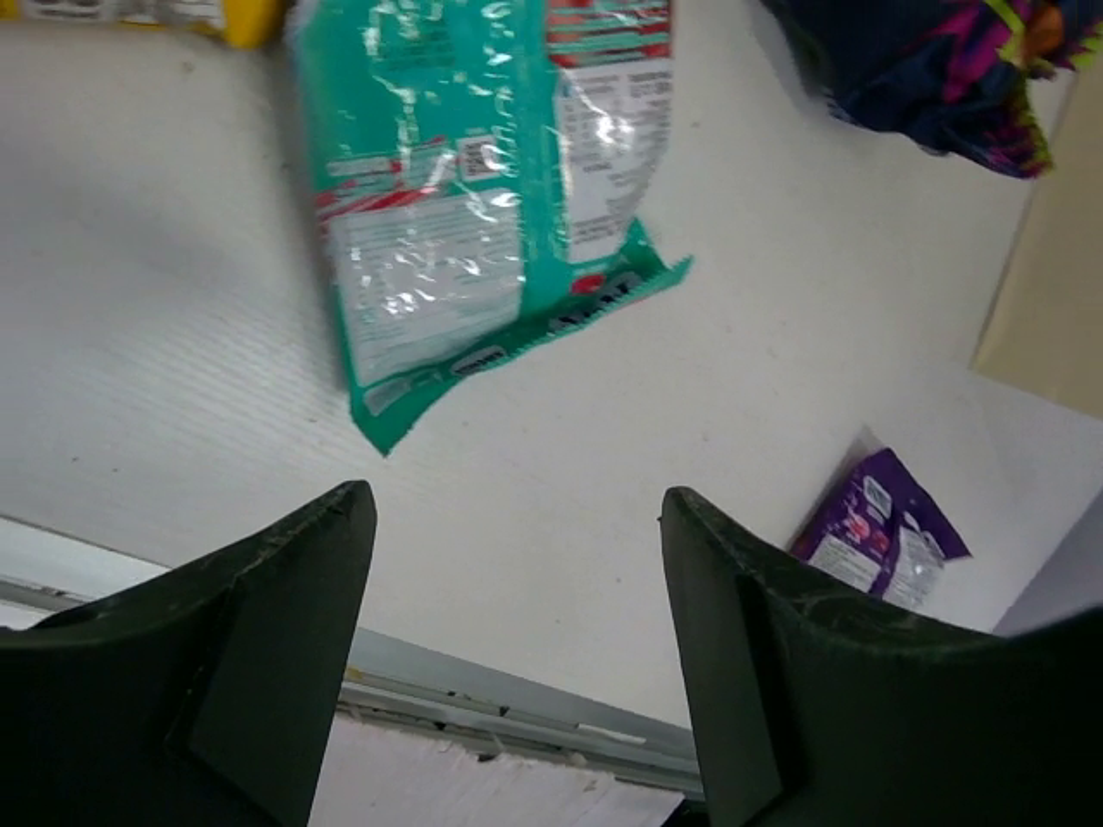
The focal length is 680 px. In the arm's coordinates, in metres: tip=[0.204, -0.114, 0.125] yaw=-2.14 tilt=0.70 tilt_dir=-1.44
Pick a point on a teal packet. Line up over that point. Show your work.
Teal packet: pixel (488, 136)
Spot straight below the gripper: (373, 369)
Error right in the picture ≈ 0.040 m
Error up in the picture ≈ 0.068 m
Picture right, in the arm's axes = (cos(yaw), sin(yaw)) = (cos(-2.14), sin(-2.14)) = (-0.539, -0.842)
Picture up, in the arm's axes = (-sin(yaw), cos(yaw)) = (0.842, -0.539)
Move = error right × picture right + error up × picture up = 0.040 × (-0.539, -0.842) + 0.068 × (0.842, -0.539) = (0.036, -0.070) m
Target = tip + move = (0.204, -0.114) + (0.036, -0.070) = (0.240, -0.184) m
Distance to move = √(0.036² + (-0.070)²) = 0.079 m
Already lined up (within 0.02 m)? 0.079 ≥ 0.02, so no
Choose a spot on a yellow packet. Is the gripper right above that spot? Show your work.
Yellow packet: pixel (247, 30)
Spot straight below the gripper: (373, 369)
Error right in the picture ≈ -0.020 m
Error up in the picture ≈ 0.095 m
Picture right, in the arm's axes = (cos(yaw), sin(yaw)) = (cos(-2.14), sin(-2.14)) = (-0.539, -0.842)
Picture up, in the arm's axes = (-sin(yaw), cos(yaw)) = (0.842, -0.539)
Move = error right × picture right + error up × picture up = -0.020 × (-0.539, -0.842) + 0.095 × (0.842, -0.539) = (0.091, -0.034) m
Target = tip + move = (0.204, -0.114) + (0.091, -0.034) = (0.295, -0.148) m
Distance to move = √(0.091² + (-0.034)²) = 0.097 m
Lined up (within 0.02 m)? 0.097 ≥ 0.02, so no
